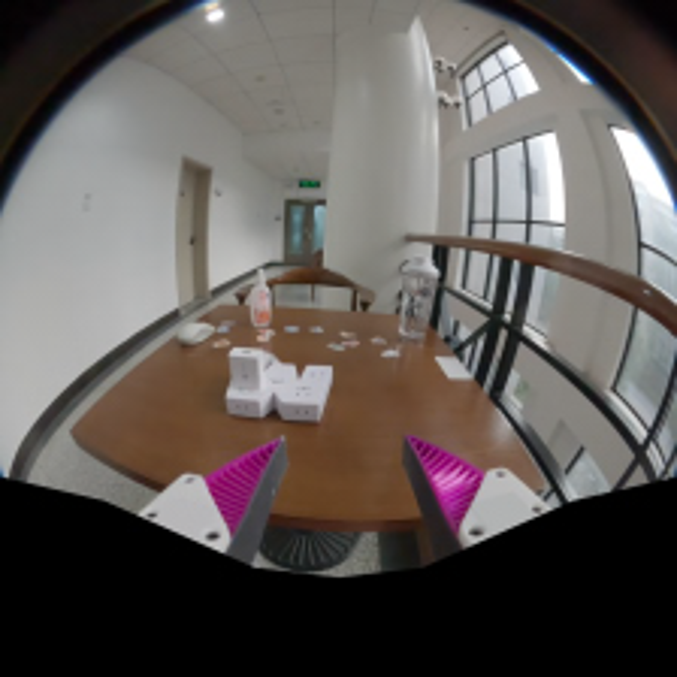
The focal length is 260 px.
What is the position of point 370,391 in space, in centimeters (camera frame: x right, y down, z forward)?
(5.1, 8.8, 42.9)

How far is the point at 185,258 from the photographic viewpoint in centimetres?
309.9

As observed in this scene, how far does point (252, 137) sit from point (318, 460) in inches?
217.24

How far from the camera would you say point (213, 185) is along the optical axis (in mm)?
3143

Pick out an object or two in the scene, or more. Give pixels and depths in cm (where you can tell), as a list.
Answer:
- chair (361, 294): 113.1 cm
- curved railing (566, 261)
- pink bottle (261, 303): 63.5 cm
- long oval wooden table (364, 439): 32.1 cm

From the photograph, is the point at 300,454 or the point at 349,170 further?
the point at 349,170

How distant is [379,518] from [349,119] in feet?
6.887

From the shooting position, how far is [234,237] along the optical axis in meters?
4.299

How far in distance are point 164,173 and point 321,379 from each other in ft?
10.039

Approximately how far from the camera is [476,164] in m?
4.862

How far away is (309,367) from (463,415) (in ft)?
0.851

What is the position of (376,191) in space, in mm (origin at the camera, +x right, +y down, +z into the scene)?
(237, -929, 1495)

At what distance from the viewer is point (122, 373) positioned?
5.255 feet

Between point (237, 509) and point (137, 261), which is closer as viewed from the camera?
point (237, 509)

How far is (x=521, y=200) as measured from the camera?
11.739ft

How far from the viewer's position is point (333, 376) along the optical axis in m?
0.467

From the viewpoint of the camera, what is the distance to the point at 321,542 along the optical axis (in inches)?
27.84

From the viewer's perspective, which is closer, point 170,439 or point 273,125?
point 170,439
